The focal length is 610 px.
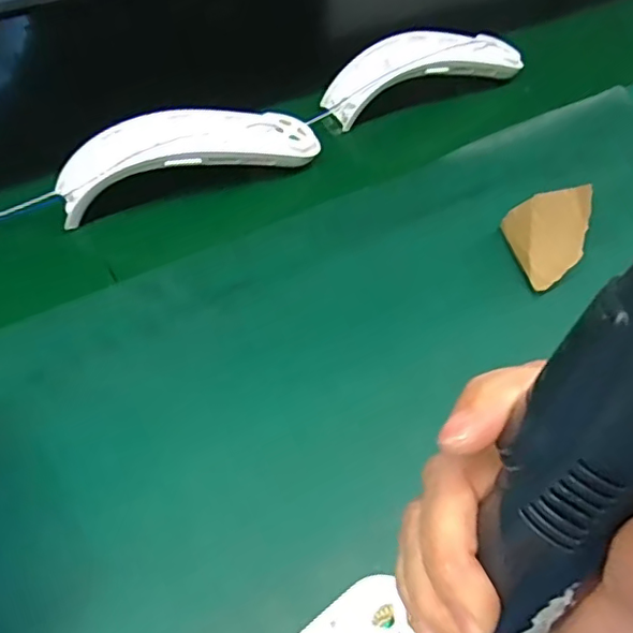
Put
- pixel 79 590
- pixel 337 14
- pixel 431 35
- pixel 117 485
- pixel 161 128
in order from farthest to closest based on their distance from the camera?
pixel 337 14 → pixel 431 35 → pixel 161 128 → pixel 117 485 → pixel 79 590

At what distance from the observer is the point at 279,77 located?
83.57 inches

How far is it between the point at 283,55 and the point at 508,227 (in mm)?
1837

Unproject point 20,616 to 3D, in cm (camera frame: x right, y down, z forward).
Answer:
(-13.5, 13.7, 28.1)

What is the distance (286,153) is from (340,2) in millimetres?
1669

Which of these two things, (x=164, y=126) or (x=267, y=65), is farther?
(x=267, y=65)

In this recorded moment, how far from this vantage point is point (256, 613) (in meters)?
0.288

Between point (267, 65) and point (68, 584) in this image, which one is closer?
point (68, 584)

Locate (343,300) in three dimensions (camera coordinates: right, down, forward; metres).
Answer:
(0.017, -0.010, 0.382)

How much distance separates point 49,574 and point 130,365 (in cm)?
11.9

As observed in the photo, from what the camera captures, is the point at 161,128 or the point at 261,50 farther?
the point at 261,50

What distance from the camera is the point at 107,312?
382 millimetres

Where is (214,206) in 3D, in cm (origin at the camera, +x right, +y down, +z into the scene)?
(-7.8, -8.4, 46.8)

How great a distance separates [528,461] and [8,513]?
0.888 ft

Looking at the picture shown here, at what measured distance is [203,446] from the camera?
0.341 m

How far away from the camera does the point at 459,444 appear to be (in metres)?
0.146

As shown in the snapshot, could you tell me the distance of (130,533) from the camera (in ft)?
1.026

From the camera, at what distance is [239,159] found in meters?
0.448

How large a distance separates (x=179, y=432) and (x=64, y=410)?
0.215 feet

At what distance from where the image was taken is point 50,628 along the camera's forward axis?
0.281 m

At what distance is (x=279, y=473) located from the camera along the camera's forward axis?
32.7 cm

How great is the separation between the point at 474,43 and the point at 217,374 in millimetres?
385

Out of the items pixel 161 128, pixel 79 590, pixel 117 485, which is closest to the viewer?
pixel 79 590
